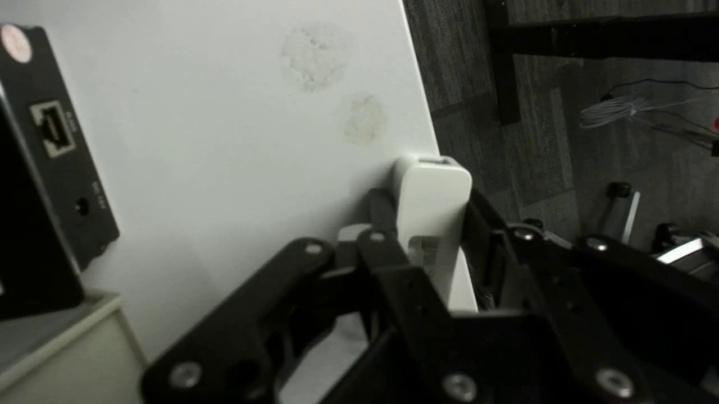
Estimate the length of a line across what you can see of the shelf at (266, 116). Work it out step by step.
Physical size ~ 13.2 cm
Endpoints: (97, 171), (419, 67)
Apparent size = sqrt((419 - 97)**2 + (171 - 67)**2) = 338 px
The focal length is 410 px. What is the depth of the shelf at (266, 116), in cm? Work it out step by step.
Depth = focal length * physical size / apparent size = 410 * 13.2 / 338 = 16.0 cm
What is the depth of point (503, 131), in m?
1.616
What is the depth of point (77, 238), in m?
0.144
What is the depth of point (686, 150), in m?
1.642
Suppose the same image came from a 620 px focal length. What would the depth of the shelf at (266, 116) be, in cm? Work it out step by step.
Depth = focal length * physical size / apparent size = 620 * 13.2 / 338 = 24.2 cm
